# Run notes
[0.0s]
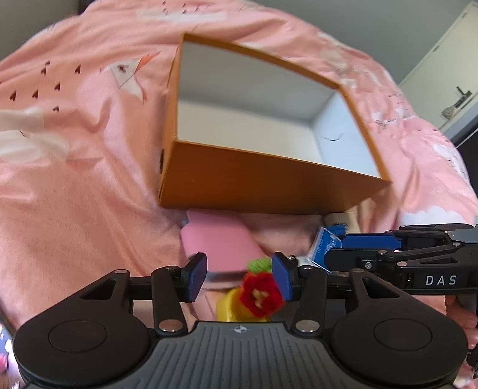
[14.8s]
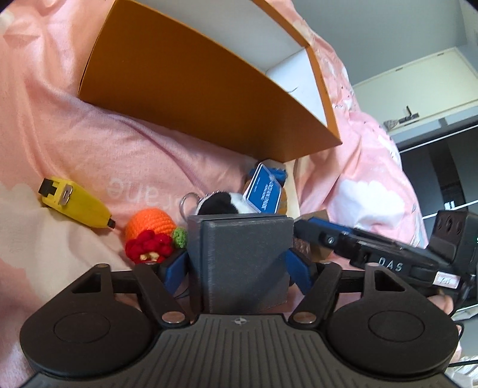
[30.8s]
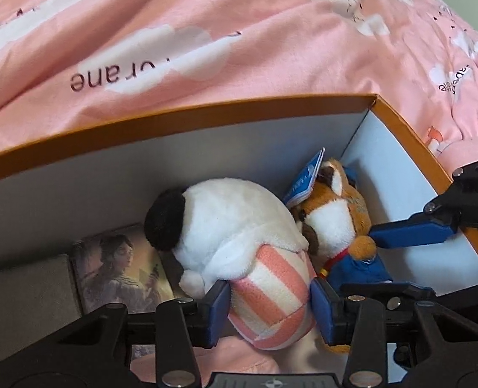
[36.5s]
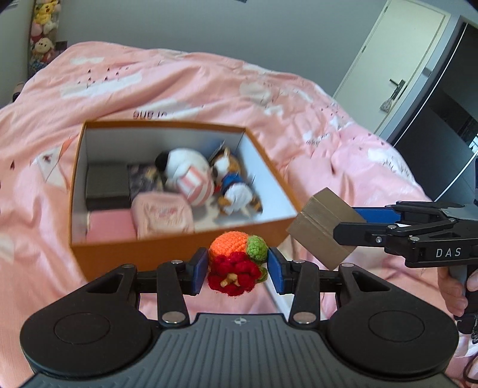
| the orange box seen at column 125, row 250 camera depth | 18.8 centimetres |
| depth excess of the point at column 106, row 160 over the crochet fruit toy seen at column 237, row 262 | 20.0 centimetres |
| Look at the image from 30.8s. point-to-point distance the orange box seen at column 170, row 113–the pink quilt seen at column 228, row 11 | 24.5 centimetres |
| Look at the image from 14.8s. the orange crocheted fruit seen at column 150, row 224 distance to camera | 15.5 centimetres |
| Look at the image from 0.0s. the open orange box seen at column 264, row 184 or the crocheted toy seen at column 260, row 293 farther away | The open orange box |
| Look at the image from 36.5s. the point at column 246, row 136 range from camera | 41.7 centimetres |
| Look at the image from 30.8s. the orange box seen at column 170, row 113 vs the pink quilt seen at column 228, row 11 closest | The orange box |
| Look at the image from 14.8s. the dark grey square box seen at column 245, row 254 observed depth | 12.4 centimetres |
